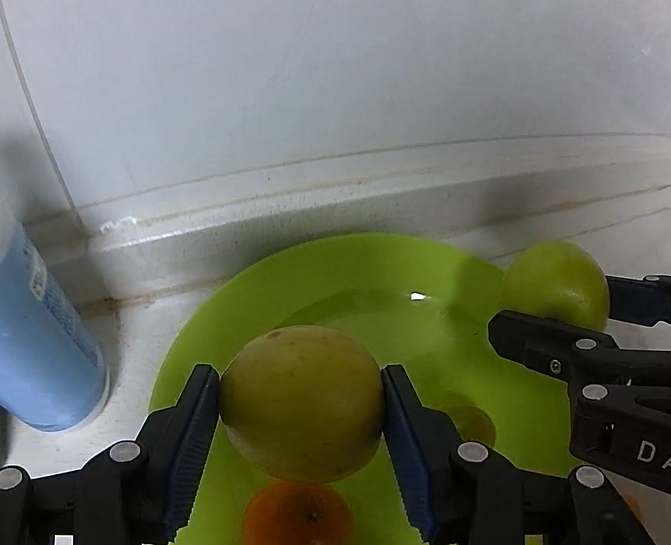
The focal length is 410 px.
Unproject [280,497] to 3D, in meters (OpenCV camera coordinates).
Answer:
(-0.018, 0.079, 0.128)

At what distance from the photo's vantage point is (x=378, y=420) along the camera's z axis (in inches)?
4.02

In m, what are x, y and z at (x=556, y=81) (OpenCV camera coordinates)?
(0.147, -0.123, 0.220)

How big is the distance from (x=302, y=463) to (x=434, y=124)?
0.19 metres

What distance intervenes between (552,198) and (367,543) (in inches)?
10.81

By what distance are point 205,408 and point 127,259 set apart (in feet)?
0.45

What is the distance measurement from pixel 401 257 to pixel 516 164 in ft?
0.37

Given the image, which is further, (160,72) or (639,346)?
(639,346)

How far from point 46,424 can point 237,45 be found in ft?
0.63

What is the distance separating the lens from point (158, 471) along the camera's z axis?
67 mm

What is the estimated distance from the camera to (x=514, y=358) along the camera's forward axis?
14.2 cm

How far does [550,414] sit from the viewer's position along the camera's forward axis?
0.18 m

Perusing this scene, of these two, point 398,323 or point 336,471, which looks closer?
point 336,471

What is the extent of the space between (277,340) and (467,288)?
0.486 feet

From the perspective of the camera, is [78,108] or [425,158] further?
[425,158]

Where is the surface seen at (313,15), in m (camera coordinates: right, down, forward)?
(-0.007, -0.110, 0.151)

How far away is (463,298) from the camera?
0.22m

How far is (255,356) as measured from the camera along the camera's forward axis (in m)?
0.10

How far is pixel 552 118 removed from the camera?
24.5 cm

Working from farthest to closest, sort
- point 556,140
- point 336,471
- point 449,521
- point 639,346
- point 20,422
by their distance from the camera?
point 556,140 → point 639,346 → point 20,422 → point 336,471 → point 449,521

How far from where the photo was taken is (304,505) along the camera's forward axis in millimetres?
126

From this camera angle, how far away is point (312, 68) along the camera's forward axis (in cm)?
17.1

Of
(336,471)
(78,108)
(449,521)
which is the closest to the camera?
(449,521)
